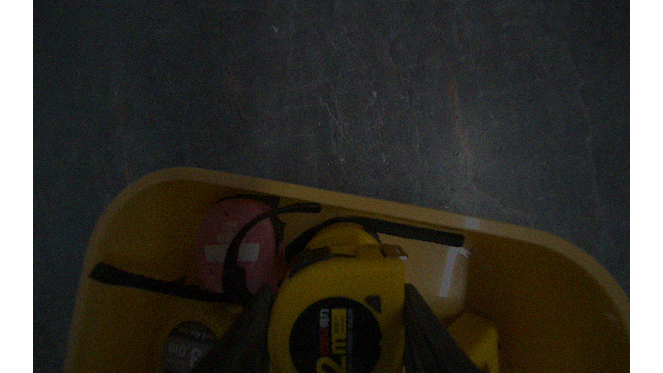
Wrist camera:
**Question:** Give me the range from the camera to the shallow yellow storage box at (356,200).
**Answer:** 89mm

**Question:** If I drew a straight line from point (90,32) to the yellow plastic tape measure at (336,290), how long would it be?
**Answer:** 282mm

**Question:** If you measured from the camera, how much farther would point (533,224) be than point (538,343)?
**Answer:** 28mm

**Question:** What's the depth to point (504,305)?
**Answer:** 131mm

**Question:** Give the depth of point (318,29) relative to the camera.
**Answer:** 162mm

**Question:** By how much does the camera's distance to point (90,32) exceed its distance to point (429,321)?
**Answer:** 116mm

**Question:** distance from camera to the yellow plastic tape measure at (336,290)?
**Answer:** 73mm

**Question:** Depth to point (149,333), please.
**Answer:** 126mm

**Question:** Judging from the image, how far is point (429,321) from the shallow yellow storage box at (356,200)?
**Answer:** 46mm

